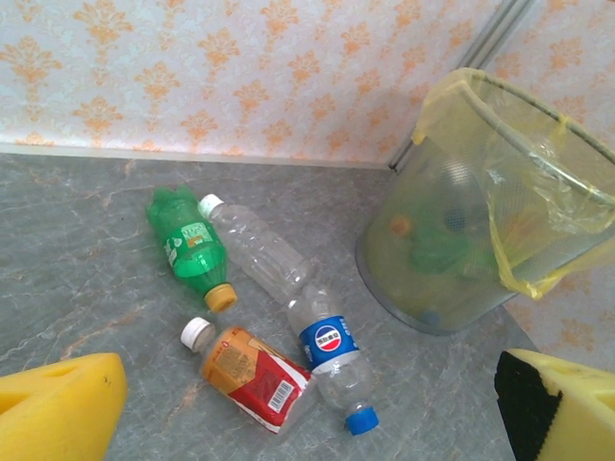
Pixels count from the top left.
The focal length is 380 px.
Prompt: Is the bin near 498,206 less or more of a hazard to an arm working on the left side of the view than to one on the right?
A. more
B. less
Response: B.

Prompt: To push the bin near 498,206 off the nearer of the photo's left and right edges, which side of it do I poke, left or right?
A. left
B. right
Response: A.

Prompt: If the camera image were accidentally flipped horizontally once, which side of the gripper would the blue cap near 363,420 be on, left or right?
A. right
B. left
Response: B.

